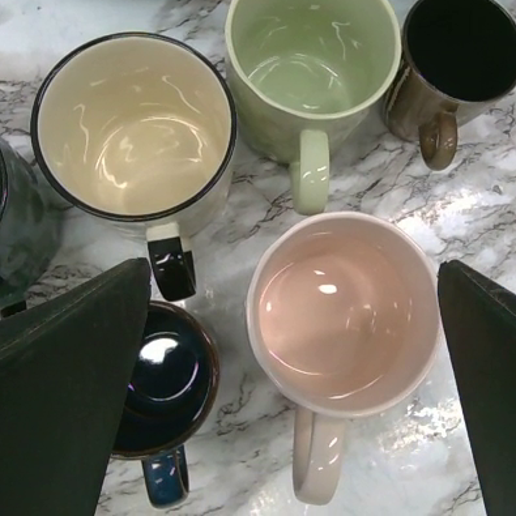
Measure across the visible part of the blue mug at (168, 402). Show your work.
Physical size ≈ 7.4 cm
Opposite edges: (146, 490), (191, 315)
Size in the image = √((191 − 146)² + (490 − 315)²) = 181 px
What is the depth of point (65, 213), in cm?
29.5
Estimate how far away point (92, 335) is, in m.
0.111
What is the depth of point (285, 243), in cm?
22.9
